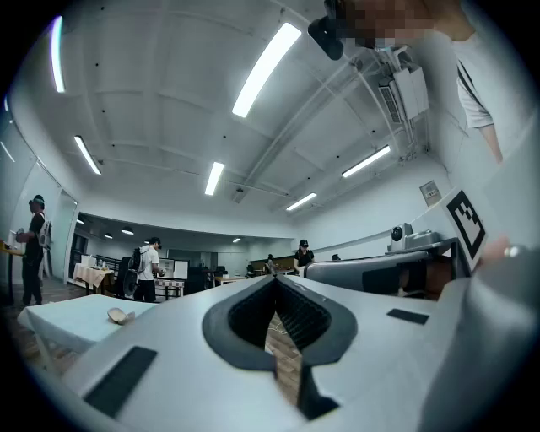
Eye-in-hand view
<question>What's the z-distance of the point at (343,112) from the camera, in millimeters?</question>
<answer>1844 mm.</answer>
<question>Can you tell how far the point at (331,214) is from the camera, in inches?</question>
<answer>172.0 in.</answer>
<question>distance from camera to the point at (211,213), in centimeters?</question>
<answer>393.2 cm.</answer>
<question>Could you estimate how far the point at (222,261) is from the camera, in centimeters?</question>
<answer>517.6 cm.</answer>
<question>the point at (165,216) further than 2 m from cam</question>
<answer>Yes.</answer>
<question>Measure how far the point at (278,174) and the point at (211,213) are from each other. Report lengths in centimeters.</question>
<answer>245.8 cm.</answer>
